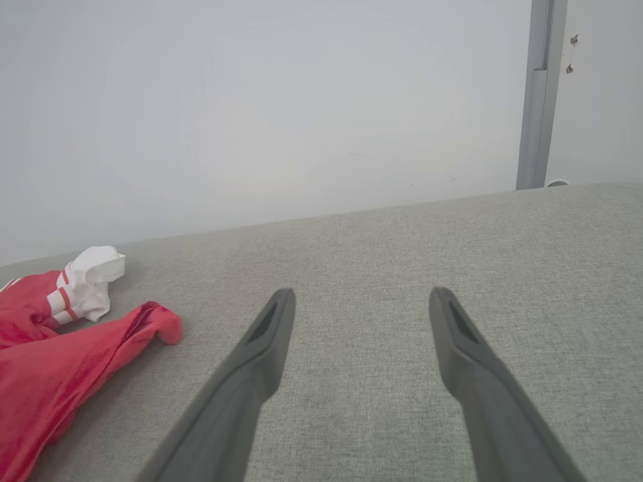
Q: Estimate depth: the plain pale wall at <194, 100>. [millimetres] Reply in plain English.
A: It's 509 millimeters away.
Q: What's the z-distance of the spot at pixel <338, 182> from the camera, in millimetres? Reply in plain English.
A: Roughly 551 millimeters.
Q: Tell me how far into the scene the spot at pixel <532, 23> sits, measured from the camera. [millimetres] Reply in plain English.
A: Roughly 408 millimeters from the viewpoint.
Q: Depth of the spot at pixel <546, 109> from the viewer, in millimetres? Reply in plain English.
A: About 474 millimeters.
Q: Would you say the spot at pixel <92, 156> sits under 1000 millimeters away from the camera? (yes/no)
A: Yes
